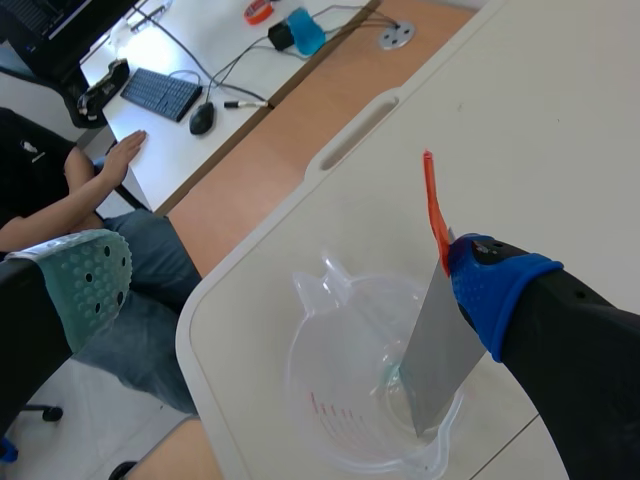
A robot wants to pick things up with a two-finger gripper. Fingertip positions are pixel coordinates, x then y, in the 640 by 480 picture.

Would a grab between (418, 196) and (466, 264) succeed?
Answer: No

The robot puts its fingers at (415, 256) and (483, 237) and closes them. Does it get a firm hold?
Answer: Yes

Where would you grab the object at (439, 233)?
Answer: [[409, 231], [469, 210]]

